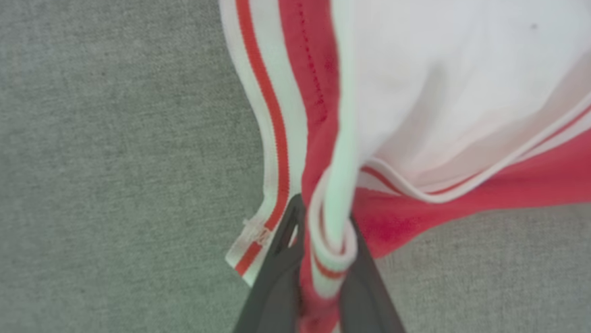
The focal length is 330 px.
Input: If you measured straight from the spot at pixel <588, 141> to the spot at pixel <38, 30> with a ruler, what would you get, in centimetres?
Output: 19.4
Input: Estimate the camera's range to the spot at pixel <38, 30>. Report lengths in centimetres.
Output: 11.0
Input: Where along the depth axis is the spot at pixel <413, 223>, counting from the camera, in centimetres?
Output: 11.3
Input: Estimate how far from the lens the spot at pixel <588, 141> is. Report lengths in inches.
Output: 4.3
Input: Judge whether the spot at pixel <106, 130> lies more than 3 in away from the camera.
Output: yes
